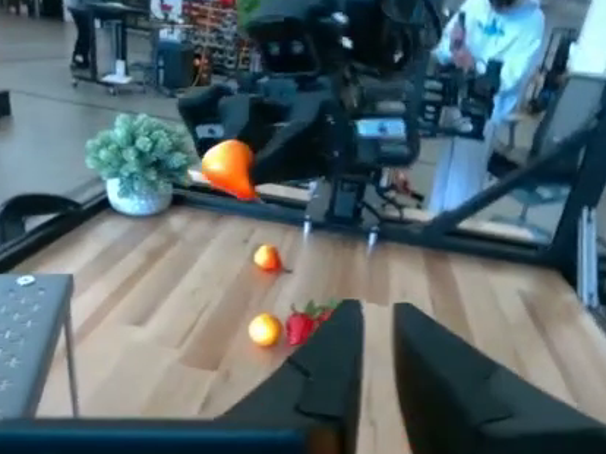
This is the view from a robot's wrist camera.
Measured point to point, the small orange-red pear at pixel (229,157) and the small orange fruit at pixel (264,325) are 24.6 cm apart.
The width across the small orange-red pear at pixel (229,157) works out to 2.8 cm.
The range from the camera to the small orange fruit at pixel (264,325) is 48.0 cm.
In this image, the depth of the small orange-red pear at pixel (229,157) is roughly 27.3 cm.
